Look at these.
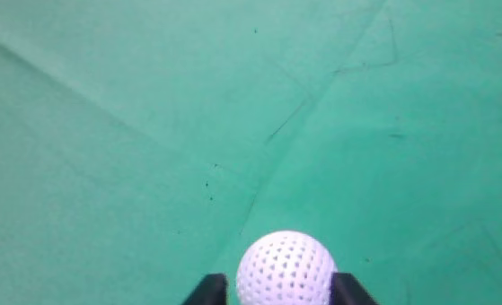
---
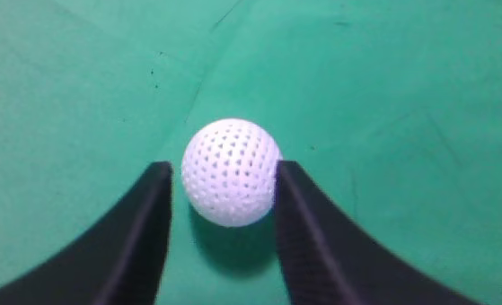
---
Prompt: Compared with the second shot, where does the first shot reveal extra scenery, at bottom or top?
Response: Top.

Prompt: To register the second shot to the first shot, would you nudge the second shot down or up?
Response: Down.

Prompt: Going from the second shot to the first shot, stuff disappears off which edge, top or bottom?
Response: Bottom.

